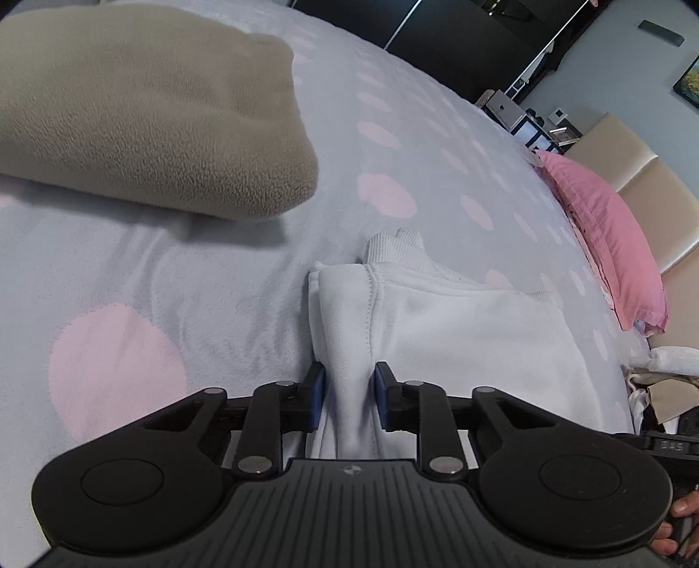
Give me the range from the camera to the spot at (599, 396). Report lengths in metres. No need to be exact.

0.36

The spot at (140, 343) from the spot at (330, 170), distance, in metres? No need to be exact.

0.24

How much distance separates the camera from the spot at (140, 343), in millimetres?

130

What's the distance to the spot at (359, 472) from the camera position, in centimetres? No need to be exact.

6

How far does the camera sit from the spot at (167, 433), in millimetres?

65

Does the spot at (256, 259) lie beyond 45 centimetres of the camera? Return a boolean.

False

